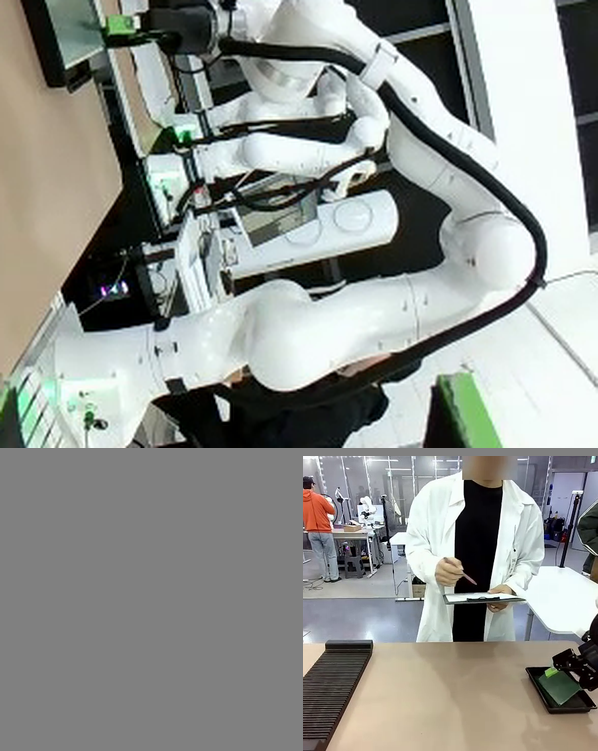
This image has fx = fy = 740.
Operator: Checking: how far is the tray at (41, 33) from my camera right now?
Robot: 84 centimetres
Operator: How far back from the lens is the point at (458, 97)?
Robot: 525 centimetres
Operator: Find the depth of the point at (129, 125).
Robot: 201 centimetres
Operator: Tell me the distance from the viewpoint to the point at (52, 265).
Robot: 74 centimetres
